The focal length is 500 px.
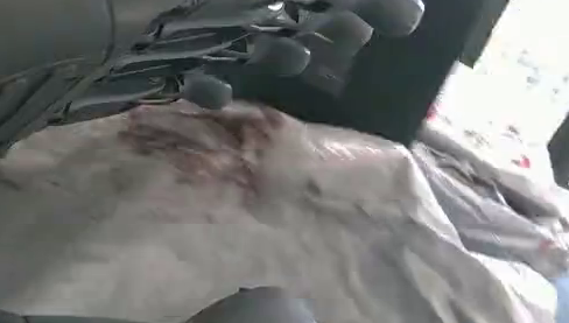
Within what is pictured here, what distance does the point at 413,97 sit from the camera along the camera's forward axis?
0.283 metres

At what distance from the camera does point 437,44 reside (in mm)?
269

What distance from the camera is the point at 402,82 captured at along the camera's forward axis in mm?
283

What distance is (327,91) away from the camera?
30.6 cm
